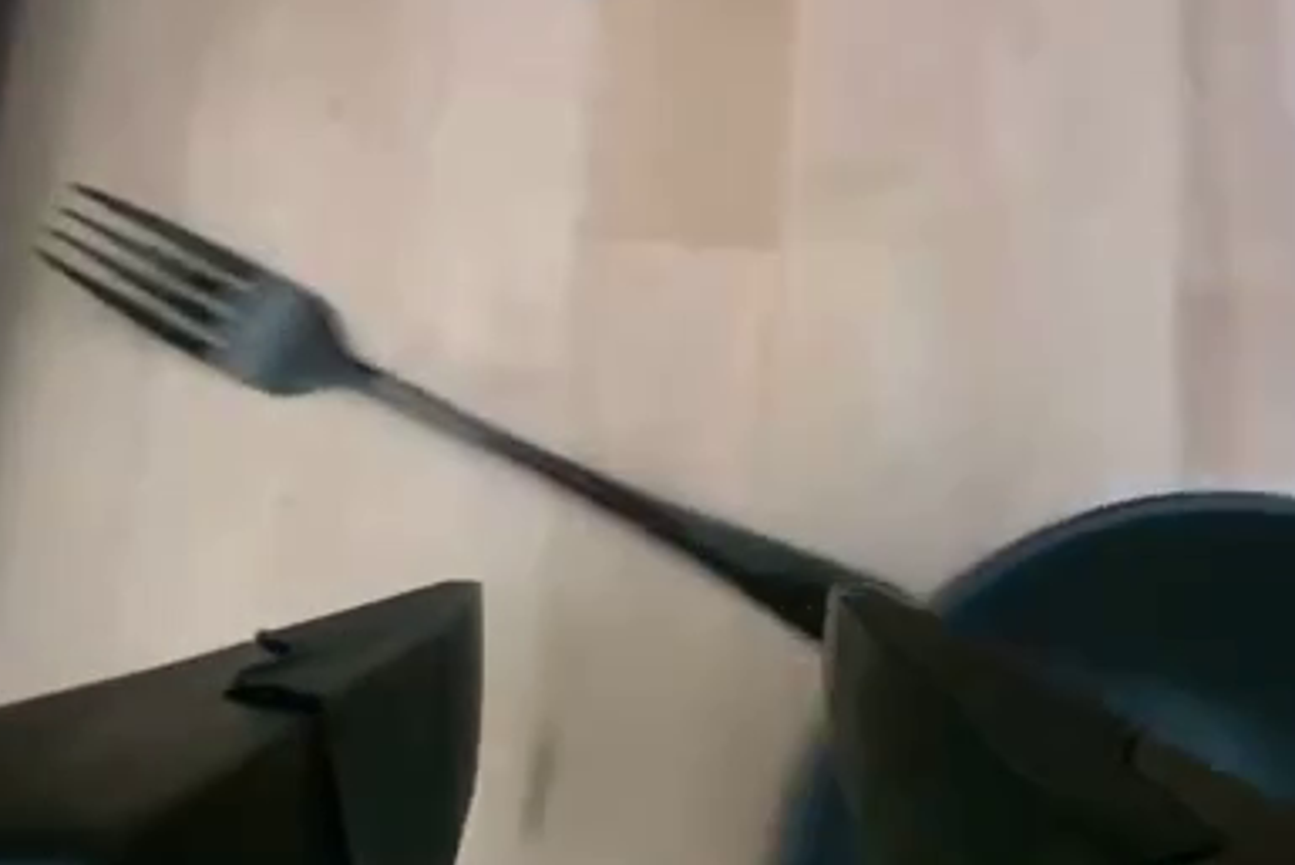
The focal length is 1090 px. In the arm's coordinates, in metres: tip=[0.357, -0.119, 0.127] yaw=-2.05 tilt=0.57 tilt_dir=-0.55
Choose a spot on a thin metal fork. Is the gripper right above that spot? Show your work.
Thin metal fork: at (442, 419)
Going straight down, the gripper lands at: (544, 664)
Error right in the image: about -0.023 m
Error up in the image: about 0.055 m
Image right, in the arm's axes = (cos(yaw), sin(yaw)) = (cos(-2.05), sin(-2.05)) = (-0.461, -0.887)
Image up, in the arm's axes = (-sin(yaw), cos(yaw)) = (0.887, -0.461)
Move = error right * image right + error up * image up = -0.023 * (-0.461, -0.887) + 0.055 * (0.887, -0.461) = (0.059, -0.005) m
Goal = tip + move = (0.357, -0.119) + (0.059, -0.005) = (0.416, -0.124) m
Distance to move = sqrt(0.059^2 + (-0.005)^2) = 0.059 m
Lined up (within 0.02 m)? 0.059 >= 0.02, so no
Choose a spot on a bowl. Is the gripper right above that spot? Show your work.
Bowl: at (1215, 668)
Going straight down, the gripper lands at: (544, 664)
Error right in the image: about 0.127 m
Error up in the image: about -0.002 m
Image right, in the arm's axes = (cos(yaw), sin(yaw)) = (cos(-2.05), sin(-2.05)) = (-0.461, -0.887)
Image up, in the arm's axes = (-sin(yaw), cos(yaw)) = (0.887, -0.461)
Move = error right * image right + error up * image up = 0.127 * (-0.461, -0.887) + (-0.002) * (0.887, -0.461) = (-0.060, -0.112) m
Goal = tip + move = (0.357, -0.119) + (-0.060, -0.112) = (0.297, -0.231) m
Distance to move = sqrt((-0.060)^2 + (-0.112)^2) = 0.127 m
Lined up (within 0.02 m)? 0.127 >= 0.02, so no
